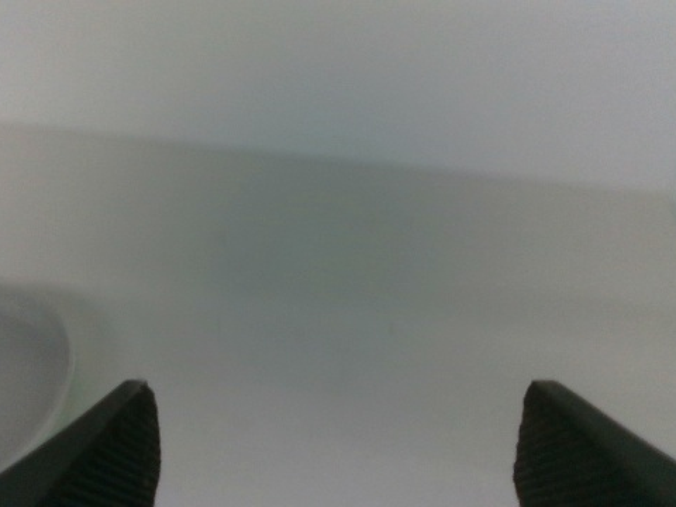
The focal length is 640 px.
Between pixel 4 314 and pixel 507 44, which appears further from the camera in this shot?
pixel 507 44

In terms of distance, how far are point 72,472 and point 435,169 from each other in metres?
0.551

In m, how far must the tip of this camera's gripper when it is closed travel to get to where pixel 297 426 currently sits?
0.283

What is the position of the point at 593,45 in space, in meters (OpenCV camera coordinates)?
(0.208, -0.169, 0.532)

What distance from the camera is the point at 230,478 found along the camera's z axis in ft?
1.196

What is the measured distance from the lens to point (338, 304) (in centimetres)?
46.3

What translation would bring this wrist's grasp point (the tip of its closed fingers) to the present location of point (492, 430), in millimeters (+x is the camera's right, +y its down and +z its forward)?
(93, 77, 278)

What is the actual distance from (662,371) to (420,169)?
0.882 ft

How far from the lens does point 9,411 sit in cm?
38.0

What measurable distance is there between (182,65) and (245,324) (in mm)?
286

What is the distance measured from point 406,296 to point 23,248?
0.994ft

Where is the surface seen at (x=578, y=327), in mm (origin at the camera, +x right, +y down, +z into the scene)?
(170, 52, 462)

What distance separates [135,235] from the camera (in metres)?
0.513

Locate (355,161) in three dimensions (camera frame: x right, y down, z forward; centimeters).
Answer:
(1.7, -8.8, 61.1)

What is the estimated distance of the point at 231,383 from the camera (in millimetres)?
411

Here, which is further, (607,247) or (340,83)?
(340,83)

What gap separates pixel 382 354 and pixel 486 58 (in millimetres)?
279

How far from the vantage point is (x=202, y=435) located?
0.383m

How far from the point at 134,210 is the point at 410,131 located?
263 millimetres

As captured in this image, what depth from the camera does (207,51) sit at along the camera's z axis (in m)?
0.585

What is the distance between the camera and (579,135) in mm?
583

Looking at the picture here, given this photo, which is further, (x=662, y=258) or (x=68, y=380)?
(x=662, y=258)

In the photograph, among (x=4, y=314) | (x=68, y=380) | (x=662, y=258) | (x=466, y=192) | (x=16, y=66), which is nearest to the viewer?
(x=68, y=380)

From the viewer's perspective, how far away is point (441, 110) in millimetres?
587

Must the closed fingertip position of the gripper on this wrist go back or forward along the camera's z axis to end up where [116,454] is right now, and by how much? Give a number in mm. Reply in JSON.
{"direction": "back", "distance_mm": 25}

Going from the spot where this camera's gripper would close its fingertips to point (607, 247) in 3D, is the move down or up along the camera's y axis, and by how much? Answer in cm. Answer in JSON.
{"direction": "up", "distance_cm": 3.6}

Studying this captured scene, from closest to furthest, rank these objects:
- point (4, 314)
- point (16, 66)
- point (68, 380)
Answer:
1. point (68, 380)
2. point (4, 314)
3. point (16, 66)
